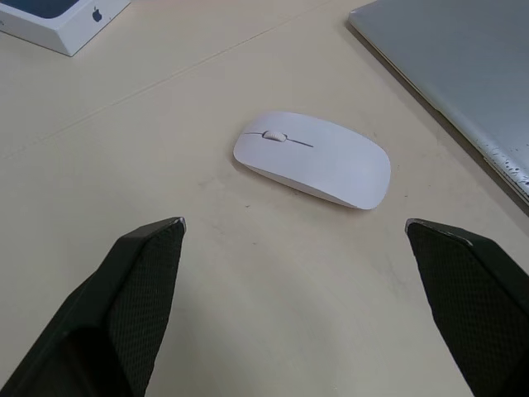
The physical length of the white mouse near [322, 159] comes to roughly 4.2 inches.
